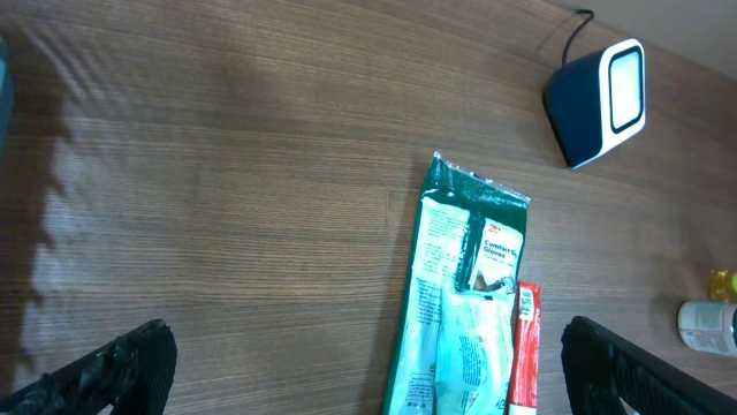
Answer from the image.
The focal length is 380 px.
To hold on to the barcode for as long as possible while panning, which way should the camera go, left or right?
Right

If the photo is trimmed a little at a time from the top, which of the barcode or the green packet @ <472, 211> gets cut off first?
The green packet

Would a sideways shift to the camera's right take the gripper away from or toward the green packet @ <472, 211>?
Toward

